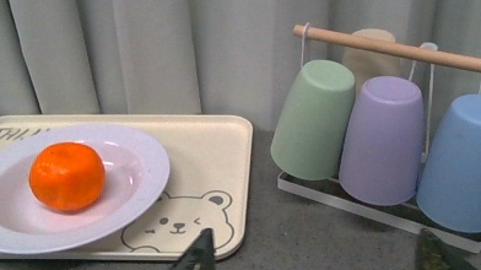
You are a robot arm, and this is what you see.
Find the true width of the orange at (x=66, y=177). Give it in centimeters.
The orange at (x=66, y=177): about 7.7 centimeters.

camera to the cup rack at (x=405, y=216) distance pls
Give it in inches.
Depth: 20.0 inches.

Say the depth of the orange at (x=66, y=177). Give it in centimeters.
Roughly 50.7 centimeters from the viewpoint.

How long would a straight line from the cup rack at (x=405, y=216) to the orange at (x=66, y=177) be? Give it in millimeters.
I get 355 millimeters.

